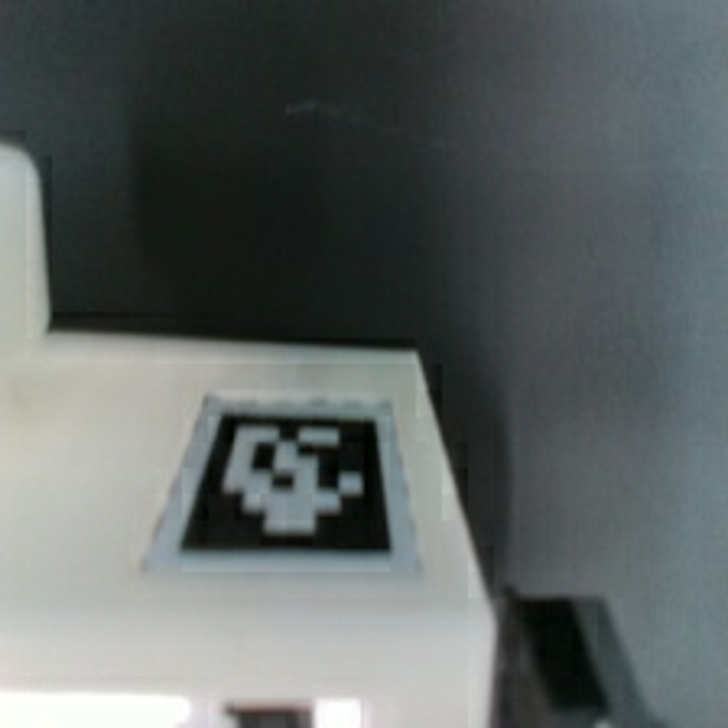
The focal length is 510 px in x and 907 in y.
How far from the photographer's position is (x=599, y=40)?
0.118 metres

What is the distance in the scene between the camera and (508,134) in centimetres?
12.0

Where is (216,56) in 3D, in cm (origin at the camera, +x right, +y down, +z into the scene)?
(-3.4, -3.8, 11.5)

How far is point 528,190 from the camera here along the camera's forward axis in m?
0.122

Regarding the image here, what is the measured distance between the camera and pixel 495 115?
11.9 cm

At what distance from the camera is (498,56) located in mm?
117

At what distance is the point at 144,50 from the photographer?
11.4cm

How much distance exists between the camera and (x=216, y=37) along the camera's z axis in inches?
4.52

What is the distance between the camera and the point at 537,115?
4.70 inches

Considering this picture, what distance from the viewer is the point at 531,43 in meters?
0.117
